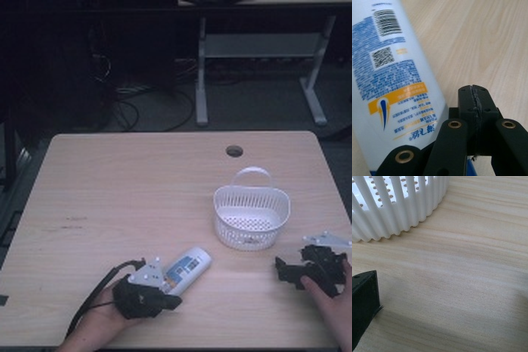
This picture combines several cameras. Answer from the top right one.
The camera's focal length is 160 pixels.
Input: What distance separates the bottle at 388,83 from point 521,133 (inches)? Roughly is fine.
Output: 3 in
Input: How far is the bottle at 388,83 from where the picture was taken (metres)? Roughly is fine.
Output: 0.11 m
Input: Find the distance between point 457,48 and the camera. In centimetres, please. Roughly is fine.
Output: 16 cm
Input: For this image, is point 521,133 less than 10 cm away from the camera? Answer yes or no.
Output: yes
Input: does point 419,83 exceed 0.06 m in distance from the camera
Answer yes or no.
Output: yes
